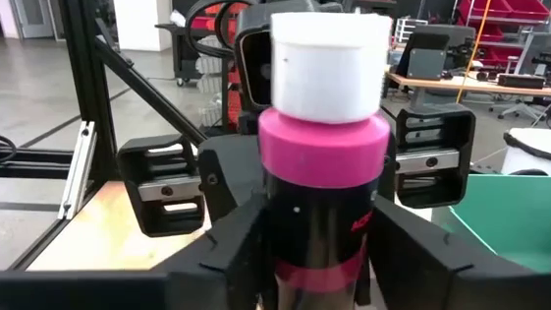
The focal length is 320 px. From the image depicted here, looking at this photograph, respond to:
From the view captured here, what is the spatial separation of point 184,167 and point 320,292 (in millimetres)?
113

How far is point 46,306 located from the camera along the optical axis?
0.04m

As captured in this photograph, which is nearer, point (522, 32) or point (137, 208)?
point (137, 208)

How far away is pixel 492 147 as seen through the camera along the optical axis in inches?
115.87

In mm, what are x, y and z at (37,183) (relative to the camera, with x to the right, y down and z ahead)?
(-393, 47, 529)

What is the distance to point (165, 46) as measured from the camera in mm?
4734

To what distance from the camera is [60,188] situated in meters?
0.52

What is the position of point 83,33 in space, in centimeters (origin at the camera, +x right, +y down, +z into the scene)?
(-27.1, -17.1, 44.9)

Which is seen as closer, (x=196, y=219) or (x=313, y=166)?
(x=313, y=166)

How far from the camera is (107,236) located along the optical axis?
42.5 centimetres

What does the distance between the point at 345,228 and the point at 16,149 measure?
2.318 ft

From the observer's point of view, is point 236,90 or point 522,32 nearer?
point 236,90

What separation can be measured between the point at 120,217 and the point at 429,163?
1.422 ft

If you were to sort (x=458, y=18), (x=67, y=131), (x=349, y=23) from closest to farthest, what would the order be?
(x=349, y=23), (x=67, y=131), (x=458, y=18)

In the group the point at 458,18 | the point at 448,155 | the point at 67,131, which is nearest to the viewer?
the point at 448,155

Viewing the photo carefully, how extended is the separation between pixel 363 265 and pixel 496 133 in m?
3.95

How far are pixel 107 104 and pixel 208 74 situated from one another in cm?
220.0

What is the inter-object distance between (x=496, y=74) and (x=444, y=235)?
2.75 metres

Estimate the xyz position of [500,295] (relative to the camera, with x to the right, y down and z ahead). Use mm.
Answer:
(34, 21, 46)

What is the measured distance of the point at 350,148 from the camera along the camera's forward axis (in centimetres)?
7.3

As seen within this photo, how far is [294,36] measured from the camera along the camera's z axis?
6.8cm

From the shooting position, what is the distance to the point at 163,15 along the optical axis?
4504 millimetres

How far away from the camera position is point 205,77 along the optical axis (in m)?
2.67
